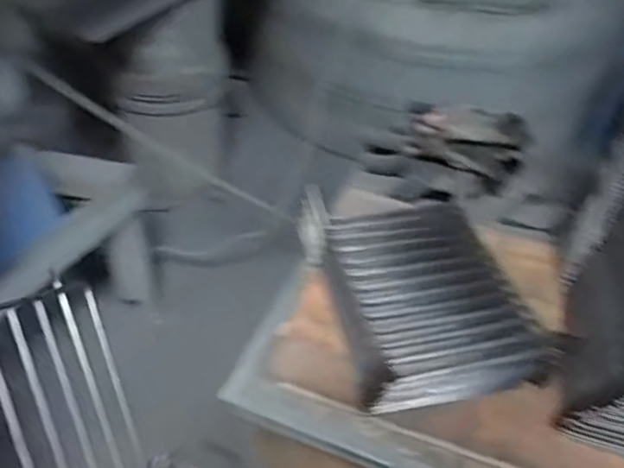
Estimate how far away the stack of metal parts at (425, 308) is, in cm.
72.2
